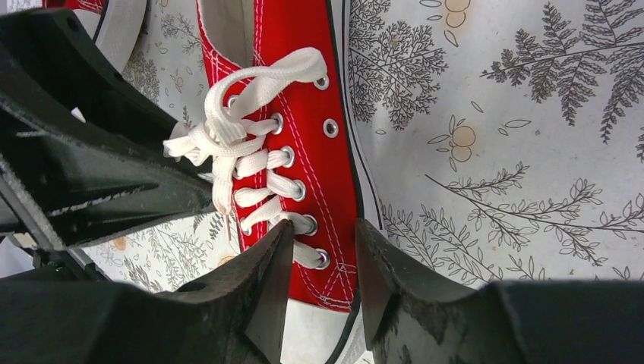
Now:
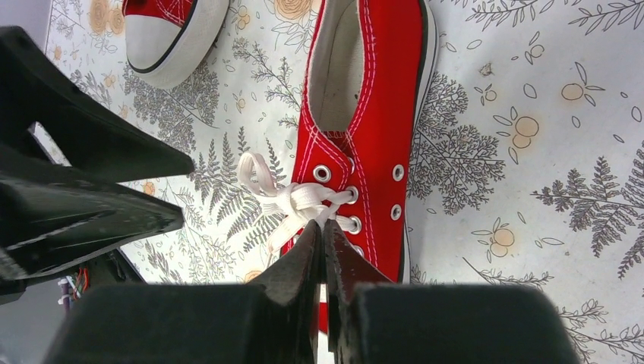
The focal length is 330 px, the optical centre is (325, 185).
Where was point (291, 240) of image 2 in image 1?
[232, 196]
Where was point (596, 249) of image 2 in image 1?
[569, 116]
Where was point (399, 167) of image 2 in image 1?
[322, 76]
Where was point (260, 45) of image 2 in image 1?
[184, 15]
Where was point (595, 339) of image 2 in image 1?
[595, 227]
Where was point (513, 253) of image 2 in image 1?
[478, 152]
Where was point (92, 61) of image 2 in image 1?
hidden
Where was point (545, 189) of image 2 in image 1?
[494, 64]
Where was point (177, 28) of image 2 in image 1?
[96, 16]
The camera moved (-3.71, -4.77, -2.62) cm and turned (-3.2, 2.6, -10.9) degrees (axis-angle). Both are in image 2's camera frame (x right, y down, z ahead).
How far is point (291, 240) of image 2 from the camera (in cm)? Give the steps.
In image 1: (232, 196)
Lens distortion: small
Corrected for the turn = (232, 196) rotated by (3.2, -2.6, 10.9) degrees = (217, 158)
Parallax in y = 158 − 240 = -82 px
Pixels from centre = 158 − 185 = -27 px
Depth = (focal length × move down − pixels from centre × move ahead) ÷ parallax = (330 × (-4.77) − (-27) × (-2.62)) ÷ (-82) = (-1574.1 − 70.74) ÷ (-82) = -1644.84 ÷ (-82) = 20.1 cm
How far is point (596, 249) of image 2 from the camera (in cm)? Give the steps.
In image 1: (569, 116)
Lens distortion: small
Corrected for the turn = (569, 116) rotated by (3.2, -2.6, 10.9) degrees = (559, 144)
Parallax in y = 144 − 249 = -105 px
Pixels from centre = 144 − 185 = -41 px
Depth = (focal length × move down − pixels from centre × move ahead) ÷ parallax = (330 × (-4.77) − (-41) × (-2.62)) ÷ (-105) = (-1574.1 − 107.42) ÷ (-105) = -1681.52 ÷ (-105) = 16.0 cm
